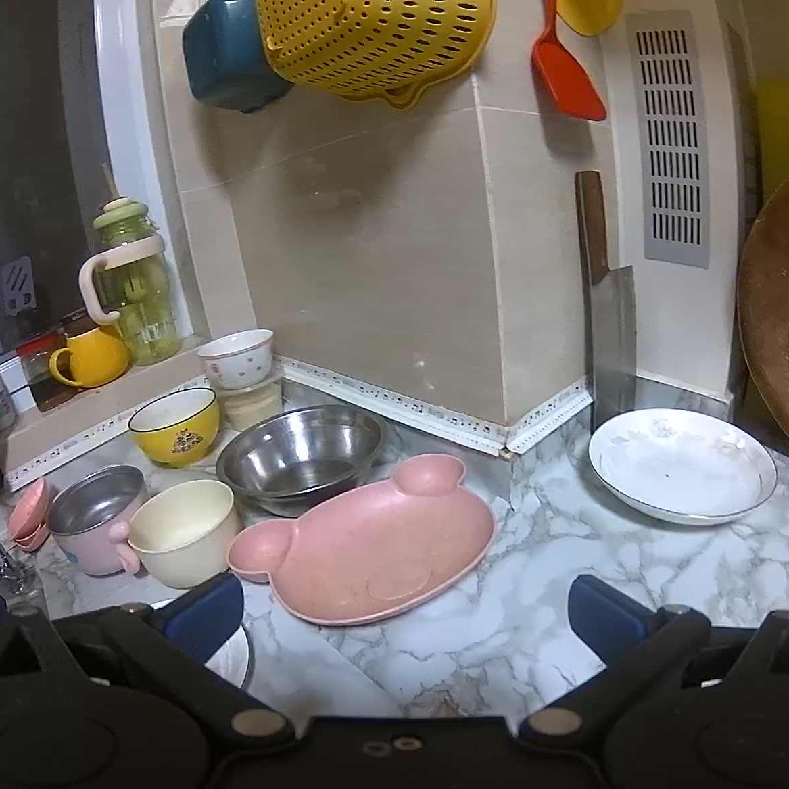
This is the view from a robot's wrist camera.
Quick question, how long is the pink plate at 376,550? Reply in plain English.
The actual length of the pink plate at 376,550 is close to 0.196 m.
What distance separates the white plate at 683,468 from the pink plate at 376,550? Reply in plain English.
Taking depth into account, the white plate at 683,468 and the pink plate at 376,550 are 0.336 m apart.
